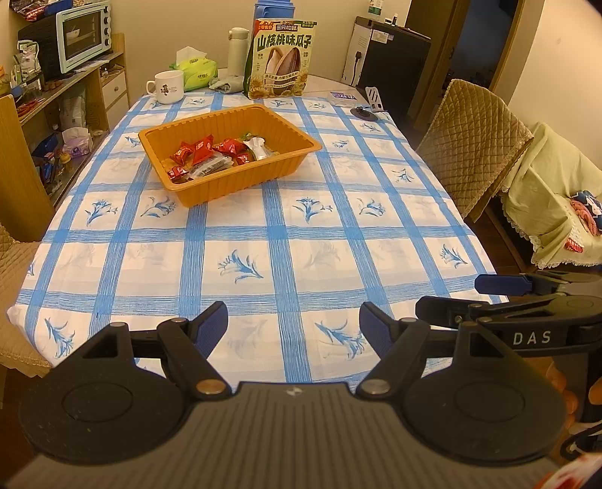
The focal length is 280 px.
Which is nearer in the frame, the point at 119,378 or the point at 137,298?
the point at 119,378

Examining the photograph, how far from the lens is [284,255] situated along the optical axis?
38.1 centimetres

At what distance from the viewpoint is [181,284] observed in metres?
0.325

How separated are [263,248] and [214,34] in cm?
132.4

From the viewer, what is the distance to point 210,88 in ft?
2.458

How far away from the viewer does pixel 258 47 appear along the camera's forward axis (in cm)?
60.6

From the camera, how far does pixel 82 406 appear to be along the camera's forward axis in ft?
0.136

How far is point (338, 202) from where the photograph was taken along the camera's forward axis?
1.548 feet

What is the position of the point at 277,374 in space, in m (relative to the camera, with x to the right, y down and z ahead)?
(-0.017, 0.145, 0.274)

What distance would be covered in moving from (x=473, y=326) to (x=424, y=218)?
1.486 ft

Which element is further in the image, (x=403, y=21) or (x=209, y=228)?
(x=403, y=21)

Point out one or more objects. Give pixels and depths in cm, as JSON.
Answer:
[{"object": "tabletop", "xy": [286, 227], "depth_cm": 41.7}]

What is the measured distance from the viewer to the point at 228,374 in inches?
10.42

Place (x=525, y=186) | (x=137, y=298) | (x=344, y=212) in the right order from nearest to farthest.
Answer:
(x=137, y=298)
(x=344, y=212)
(x=525, y=186)

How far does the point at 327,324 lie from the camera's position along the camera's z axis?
0.322 meters

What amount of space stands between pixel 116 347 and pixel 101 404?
2.8cm

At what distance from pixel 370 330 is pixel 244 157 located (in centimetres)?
42.8

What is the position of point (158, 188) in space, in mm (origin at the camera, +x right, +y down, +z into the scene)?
(-228, -84, 431)
